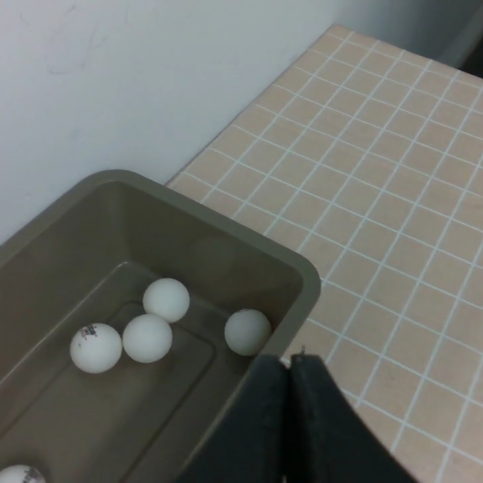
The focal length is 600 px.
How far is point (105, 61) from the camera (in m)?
0.47
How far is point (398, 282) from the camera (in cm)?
59.0
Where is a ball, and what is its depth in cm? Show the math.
Location: (147, 336)
Edge pixels: (122, 338), (172, 338)
Apparent size = 172 - 122 = 50 px
True size ≈ 4.0 cm
Distance = focal length × true size / apparent size = 600 × 4.0 / 50 = 48.0 cm
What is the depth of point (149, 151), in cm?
57.3
